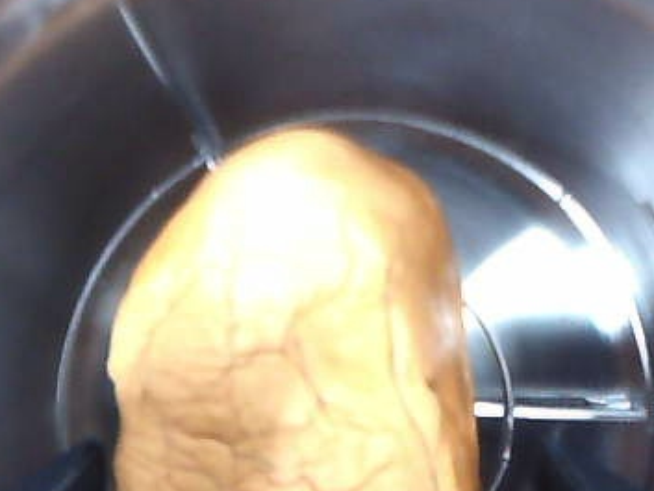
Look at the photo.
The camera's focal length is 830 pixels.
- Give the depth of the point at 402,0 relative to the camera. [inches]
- Roughly 5.1 inches from the viewpoint.
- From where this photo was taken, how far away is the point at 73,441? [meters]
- Maybe 0.157 meters.
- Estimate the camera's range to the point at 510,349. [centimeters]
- Maybe 15.8 centimeters.
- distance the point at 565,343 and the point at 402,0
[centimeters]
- About 7.1 centimeters, straight-line.
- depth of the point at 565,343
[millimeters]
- The camera is 157 millimeters from the point at 565,343.
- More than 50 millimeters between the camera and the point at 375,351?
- yes
